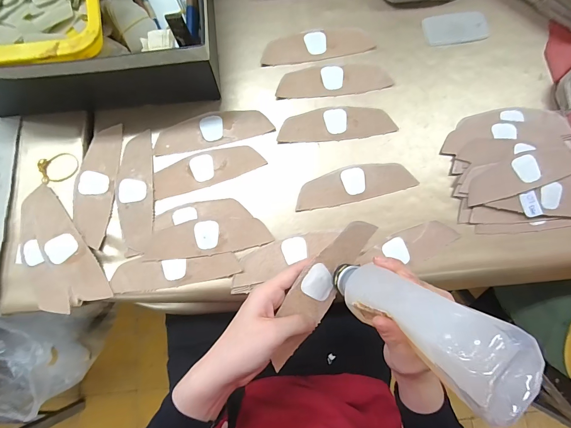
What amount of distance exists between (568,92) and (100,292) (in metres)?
0.727

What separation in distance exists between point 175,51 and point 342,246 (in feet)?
0.961

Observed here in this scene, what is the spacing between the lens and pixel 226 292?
1.318ft

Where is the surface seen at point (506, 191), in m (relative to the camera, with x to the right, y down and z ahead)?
(0.310, -0.032, 0.410)

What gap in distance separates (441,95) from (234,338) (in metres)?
0.445

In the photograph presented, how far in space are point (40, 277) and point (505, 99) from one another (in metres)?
0.717

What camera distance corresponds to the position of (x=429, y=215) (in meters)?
0.423

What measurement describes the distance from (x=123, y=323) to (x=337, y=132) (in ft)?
3.281

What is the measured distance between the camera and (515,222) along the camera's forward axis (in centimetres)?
41.7

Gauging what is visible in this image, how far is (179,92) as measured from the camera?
1.433ft

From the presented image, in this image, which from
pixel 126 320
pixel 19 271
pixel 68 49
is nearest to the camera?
pixel 68 49

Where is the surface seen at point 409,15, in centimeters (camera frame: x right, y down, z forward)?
(19.9, -31.9, 46.8)

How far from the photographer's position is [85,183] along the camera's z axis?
0.414 meters

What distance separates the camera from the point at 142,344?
104.5 cm

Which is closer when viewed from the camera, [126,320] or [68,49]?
[68,49]

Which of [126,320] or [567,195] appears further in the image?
[126,320]

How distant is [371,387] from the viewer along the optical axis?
0.434 meters

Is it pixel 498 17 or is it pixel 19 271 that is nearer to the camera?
pixel 19 271

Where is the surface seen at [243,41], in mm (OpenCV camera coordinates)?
(-65, -270, 456)

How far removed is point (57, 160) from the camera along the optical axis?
41.7cm

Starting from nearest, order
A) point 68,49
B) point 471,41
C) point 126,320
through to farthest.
point 68,49
point 471,41
point 126,320

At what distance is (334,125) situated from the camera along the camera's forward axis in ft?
1.439

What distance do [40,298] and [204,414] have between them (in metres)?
0.286
